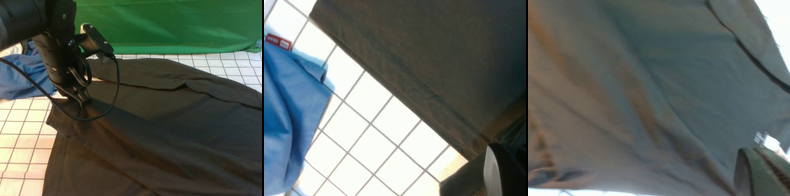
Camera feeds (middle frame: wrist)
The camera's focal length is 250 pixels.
[request] camera to the spot at 432,119 distance pls
Reply in plain English.
[reply] From the lens, the spot at 432,119 is about 242mm away.
[request] How far is the spot at 300,179 from where the picture was taken? Reply in plain English.
[reply] By my estimate, the spot at 300,179 is 309mm from the camera.
[request] What is the depth value of the red tag near 277,42? Reply in plain English.
[reply] Along the camera's viewing axis, the red tag near 277,42 is 273mm out.
[request] What's the z-distance of the tablecloth near 367,147 from the camera? Reply in plain English.
[reply] The camera is separated from the tablecloth near 367,147 by 273mm.
[request] How far is the shirt near 441,54 to the tablecloth near 367,147? Reply in plain English.
[reply] The distance of the shirt near 441,54 from the tablecloth near 367,147 is about 129mm.
[request] camera to the shirt near 441,54 distance pls
Reply in plain English.
[reply] The distance from the camera to the shirt near 441,54 is 223mm.
[request] Which one is farther, camera-wise: the spot at 286,48 or the spot at 522,32? Reply in plain English.
[reply] Comparing the spot at 522,32 and the spot at 286,48, the more distant object is the spot at 286,48.
